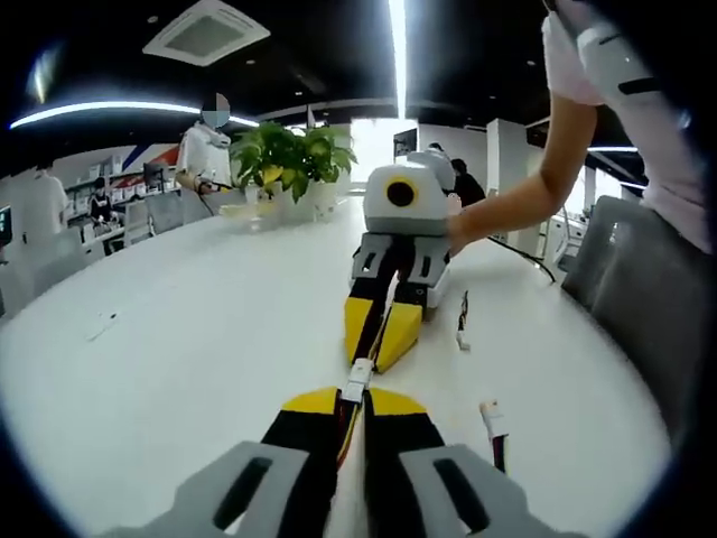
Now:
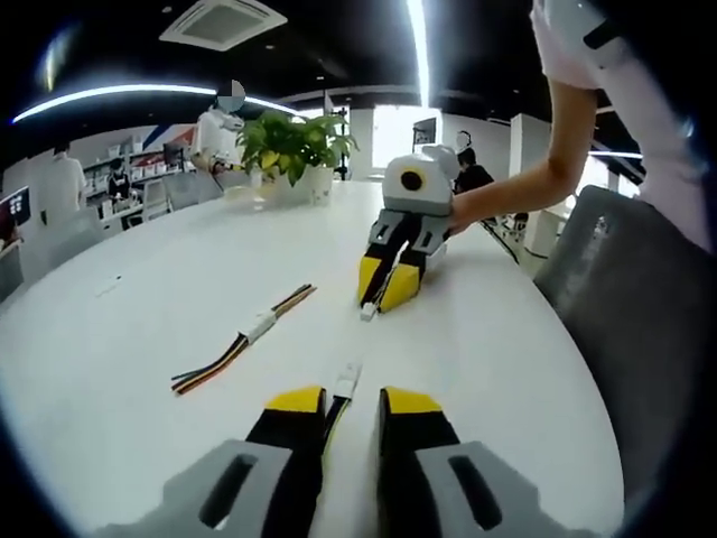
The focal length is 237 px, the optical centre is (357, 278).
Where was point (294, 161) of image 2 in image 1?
[297, 176]
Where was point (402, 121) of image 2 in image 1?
[381, 134]
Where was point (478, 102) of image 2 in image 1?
[456, 111]
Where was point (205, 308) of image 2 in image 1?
[255, 359]
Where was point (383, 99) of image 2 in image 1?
[360, 112]
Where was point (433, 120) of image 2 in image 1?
[413, 131]
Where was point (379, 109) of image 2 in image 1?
[355, 123]
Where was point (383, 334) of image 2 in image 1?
[486, 360]
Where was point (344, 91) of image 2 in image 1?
[322, 106]
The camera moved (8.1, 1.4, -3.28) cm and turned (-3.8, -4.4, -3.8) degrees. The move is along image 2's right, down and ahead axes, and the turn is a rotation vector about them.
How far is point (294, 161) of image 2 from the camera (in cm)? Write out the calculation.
In image 1: (297, 176)
Lens distortion: too large to triangulate
Depth ≈ 58.4 cm
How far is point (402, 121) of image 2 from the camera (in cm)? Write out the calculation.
In image 1: (381, 134)
Lens distortion: too large to triangulate
Depth ≈ 454.2 cm
